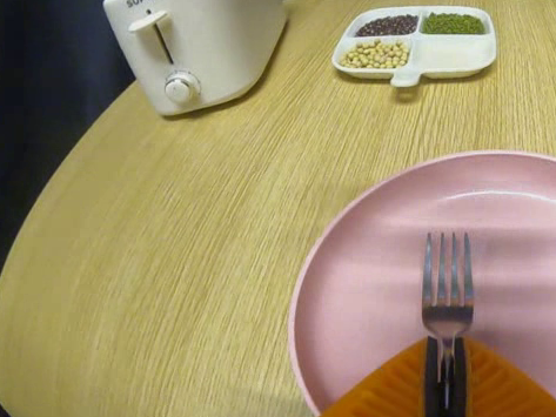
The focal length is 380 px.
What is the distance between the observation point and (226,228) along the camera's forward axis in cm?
26.5

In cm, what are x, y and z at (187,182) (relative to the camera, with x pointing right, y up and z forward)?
(-7.7, 2.2, 31.4)

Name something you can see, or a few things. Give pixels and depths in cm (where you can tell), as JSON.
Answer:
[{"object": "silver metal fork", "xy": [447, 291]}, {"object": "pink round plate", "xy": [498, 289], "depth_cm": 16.4}]

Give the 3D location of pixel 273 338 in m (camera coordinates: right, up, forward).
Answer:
(-0.008, -0.079, 0.201)

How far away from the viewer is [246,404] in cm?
18.2

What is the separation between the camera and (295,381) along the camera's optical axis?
181 millimetres

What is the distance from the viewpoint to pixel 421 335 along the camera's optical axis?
165 mm

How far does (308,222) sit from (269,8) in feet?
0.99

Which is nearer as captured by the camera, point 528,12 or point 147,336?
point 147,336

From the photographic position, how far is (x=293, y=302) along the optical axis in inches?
6.78

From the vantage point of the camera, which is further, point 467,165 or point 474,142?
point 474,142

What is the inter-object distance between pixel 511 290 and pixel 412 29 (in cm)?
32.0

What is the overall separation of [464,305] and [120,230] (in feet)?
0.89

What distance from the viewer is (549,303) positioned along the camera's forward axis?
0.15 meters

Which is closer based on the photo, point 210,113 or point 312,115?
point 312,115

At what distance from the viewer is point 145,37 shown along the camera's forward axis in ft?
0.97

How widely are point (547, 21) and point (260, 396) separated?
0.50 meters

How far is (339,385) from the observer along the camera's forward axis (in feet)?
0.53
